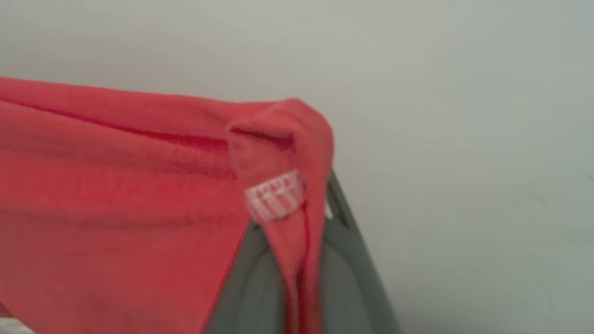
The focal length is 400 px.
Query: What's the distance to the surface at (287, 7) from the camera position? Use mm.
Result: 230
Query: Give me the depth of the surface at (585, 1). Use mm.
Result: 197
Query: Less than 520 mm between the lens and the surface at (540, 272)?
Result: Yes.
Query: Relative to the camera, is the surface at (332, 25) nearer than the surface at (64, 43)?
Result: Yes.
